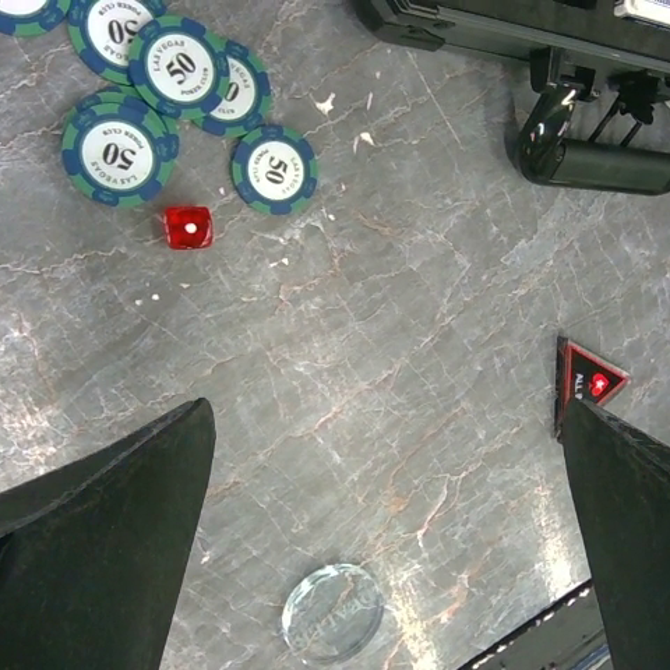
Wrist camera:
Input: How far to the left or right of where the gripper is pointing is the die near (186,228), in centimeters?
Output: 8.4 left
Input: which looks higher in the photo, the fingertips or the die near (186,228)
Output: the die near (186,228)
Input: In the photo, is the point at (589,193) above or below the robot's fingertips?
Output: above
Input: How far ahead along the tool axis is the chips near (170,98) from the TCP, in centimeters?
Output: 15.3
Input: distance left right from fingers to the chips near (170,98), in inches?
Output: 3.5 left
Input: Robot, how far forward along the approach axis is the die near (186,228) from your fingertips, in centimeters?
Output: 11.4
